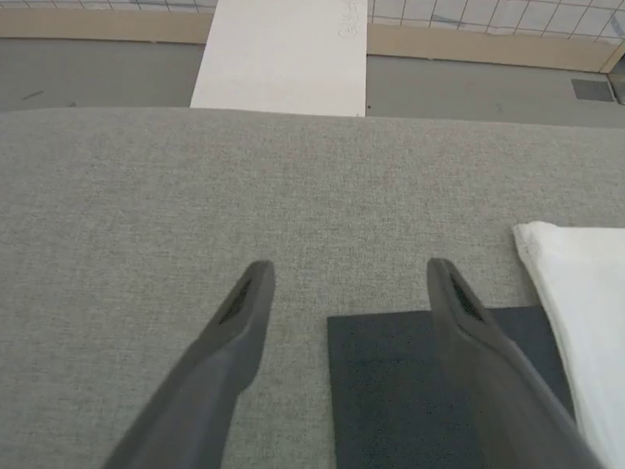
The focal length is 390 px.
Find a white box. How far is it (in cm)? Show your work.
Position in the image: (285, 45)
Edges: (207, 39), (367, 48)
Size in pixels = sqrt((367 - 207)^2 + (48 - 39)^2) = 160 px
True size: about 20.5 cm
Depth = focal length * true size / size in pixels = 390 * 20.5 / 160 = 50.0 cm
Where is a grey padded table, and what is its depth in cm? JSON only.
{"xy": [29, 289], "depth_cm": 16.2}
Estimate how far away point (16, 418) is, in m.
0.142
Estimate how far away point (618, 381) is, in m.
0.143
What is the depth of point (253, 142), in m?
0.192
